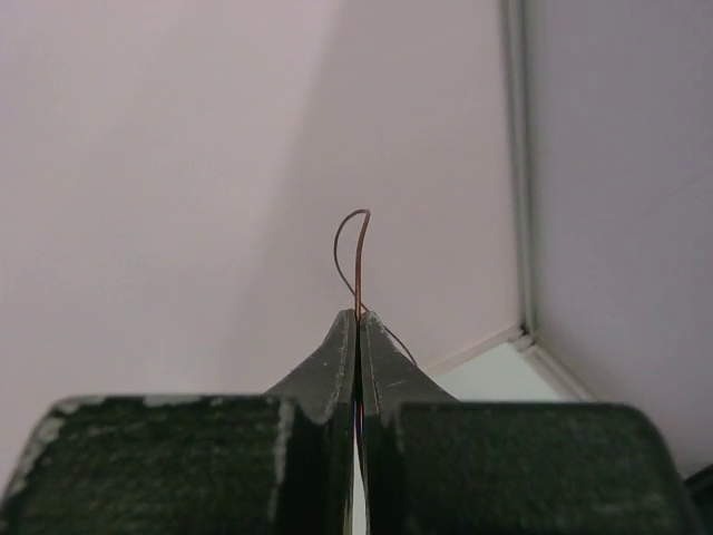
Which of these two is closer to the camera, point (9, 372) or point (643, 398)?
point (9, 372)

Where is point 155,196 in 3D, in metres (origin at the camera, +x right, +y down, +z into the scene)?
(-0.243, -0.087, 0.511)

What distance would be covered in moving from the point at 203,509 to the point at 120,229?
56.5 cm

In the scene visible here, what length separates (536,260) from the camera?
0.79m

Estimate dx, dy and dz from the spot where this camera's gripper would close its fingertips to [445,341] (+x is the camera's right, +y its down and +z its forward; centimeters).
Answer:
(16.2, 12.0, 69.3)

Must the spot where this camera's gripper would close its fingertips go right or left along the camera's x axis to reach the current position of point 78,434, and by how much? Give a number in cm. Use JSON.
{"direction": "left", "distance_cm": 2.0}

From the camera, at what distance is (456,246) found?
720mm

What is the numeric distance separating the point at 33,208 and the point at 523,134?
636mm

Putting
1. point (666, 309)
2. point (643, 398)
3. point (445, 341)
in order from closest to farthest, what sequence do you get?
point (666, 309) < point (643, 398) < point (445, 341)

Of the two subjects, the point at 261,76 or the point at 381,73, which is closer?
the point at 261,76

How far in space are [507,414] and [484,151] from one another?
65.8 cm

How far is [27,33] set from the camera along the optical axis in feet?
1.30

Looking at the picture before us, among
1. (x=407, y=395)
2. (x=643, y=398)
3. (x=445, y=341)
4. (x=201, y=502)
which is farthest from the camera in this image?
(x=445, y=341)

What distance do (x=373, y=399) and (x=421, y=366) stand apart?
809 mm

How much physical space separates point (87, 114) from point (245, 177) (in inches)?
6.84

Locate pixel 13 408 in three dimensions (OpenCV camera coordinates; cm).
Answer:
(-48.3, 19.2, 59.9)

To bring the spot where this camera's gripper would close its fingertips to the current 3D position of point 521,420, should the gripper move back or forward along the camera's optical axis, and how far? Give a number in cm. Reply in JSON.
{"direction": "back", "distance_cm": 11.7}

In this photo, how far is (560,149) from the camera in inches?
23.75

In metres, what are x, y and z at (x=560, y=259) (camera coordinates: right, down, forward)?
(0.329, -0.019, 0.717)

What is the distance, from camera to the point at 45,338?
55.9cm

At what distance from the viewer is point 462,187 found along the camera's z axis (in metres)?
0.66

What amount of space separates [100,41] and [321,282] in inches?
15.52

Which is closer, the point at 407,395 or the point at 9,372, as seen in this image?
the point at 407,395

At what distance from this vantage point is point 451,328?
0.83 meters

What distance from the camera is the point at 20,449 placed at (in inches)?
25.20

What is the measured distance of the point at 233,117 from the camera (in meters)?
0.49

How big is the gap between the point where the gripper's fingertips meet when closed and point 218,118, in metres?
0.42
